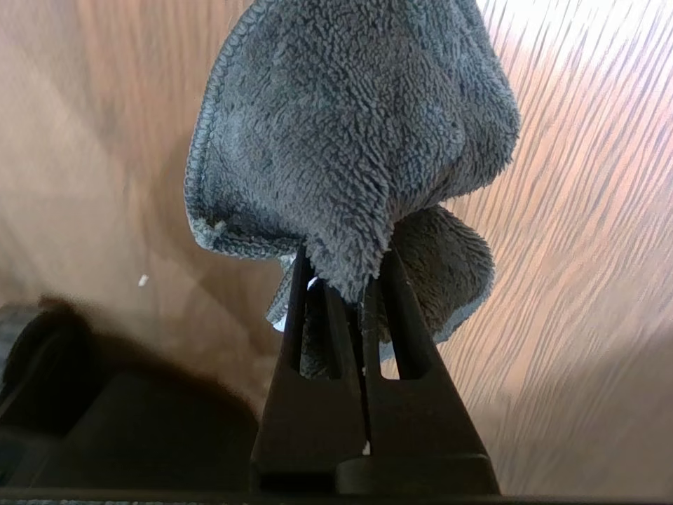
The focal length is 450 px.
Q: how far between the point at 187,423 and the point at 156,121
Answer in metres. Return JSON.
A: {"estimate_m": 0.320}
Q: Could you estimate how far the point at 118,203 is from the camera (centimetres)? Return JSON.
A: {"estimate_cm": 39.6}
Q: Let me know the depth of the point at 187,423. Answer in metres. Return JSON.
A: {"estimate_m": 0.481}
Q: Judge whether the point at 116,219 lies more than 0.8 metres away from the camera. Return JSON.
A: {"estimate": false}
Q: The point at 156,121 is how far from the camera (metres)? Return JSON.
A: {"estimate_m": 0.346}
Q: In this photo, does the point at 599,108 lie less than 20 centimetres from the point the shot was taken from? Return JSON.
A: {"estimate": false}
